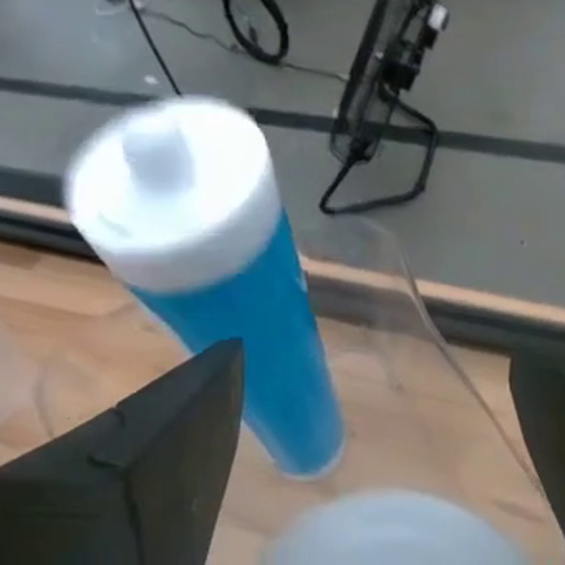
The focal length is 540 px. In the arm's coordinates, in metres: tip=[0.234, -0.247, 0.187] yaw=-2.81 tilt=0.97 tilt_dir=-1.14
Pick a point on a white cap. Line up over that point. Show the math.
White cap: pixel (395, 531)
Spot straight below the gripper: (403, 530)
Error right in the picture ≈ -0.004 m
Error up in the picture ≈ -0.001 m
Picture right, in the arm's axes = (cos(yaw), sin(yaw)) = (cos(-2.81), sin(-2.81)) = (-0.946, -0.326)
Picture up, in the arm's axes = (-sin(yaw), cos(yaw)) = (0.326, -0.946)
Move = error right * picture right + error up * picture up = -0.004 * (-0.946, -0.326) + (-0.001) * (0.326, -0.946) = (0.003, 0.002) m
Target = tip + move = (0.234, -0.247) + (0.003, 0.002) = (0.237, -0.245) m
Length of the move = sqrt(0.003^2 + 0.002^2) = 0.004 m
Already lined up (within 0.02 m)? 0.004 < 0.02, so yes
